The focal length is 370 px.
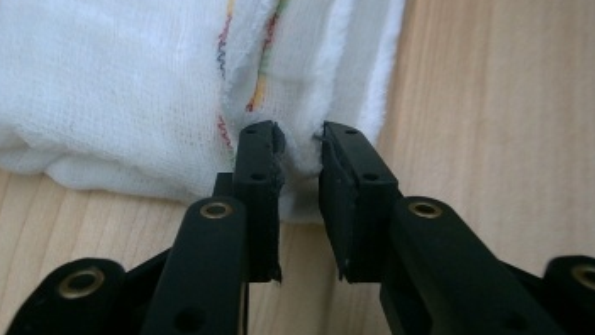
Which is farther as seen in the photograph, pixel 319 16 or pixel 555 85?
pixel 555 85

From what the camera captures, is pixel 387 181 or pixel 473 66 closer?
pixel 387 181

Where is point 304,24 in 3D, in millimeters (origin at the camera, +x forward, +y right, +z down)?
(105, 2, -41)

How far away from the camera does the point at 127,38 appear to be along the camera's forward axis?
0.356 feet

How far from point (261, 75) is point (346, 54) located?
0.094 feet

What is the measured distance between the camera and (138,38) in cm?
10.9

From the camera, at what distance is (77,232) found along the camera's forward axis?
0.392 ft

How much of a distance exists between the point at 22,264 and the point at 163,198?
0.052 m

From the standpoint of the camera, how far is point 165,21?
0.112 m

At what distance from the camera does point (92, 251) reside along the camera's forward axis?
117 mm

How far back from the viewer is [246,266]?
0.068 m

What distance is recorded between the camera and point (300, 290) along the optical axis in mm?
111

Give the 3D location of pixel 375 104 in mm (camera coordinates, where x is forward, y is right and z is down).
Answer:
(116, 24, -20)

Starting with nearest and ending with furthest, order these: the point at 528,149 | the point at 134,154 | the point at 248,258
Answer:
the point at 248,258 < the point at 134,154 < the point at 528,149

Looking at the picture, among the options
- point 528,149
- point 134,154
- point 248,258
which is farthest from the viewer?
point 528,149

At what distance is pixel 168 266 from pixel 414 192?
8.4 cm

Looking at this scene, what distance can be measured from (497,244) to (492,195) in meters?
0.015

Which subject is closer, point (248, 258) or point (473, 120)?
point (248, 258)

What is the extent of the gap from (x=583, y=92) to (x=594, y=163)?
2.6 centimetres

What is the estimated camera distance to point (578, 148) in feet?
0.399

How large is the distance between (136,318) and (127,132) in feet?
0.185

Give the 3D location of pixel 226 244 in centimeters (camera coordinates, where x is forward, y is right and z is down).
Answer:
(6.3, -1.2, 1.3)

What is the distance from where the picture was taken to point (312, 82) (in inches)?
4.19
